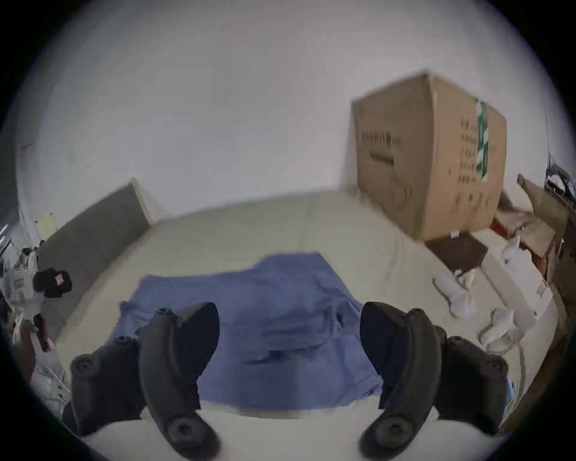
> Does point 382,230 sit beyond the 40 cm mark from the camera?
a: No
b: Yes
b
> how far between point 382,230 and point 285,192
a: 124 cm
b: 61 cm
b
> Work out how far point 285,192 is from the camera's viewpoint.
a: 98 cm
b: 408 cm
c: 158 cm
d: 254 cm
a
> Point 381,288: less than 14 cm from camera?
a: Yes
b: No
b
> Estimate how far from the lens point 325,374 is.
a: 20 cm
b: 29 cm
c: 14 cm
a
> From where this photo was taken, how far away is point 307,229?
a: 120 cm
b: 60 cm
b
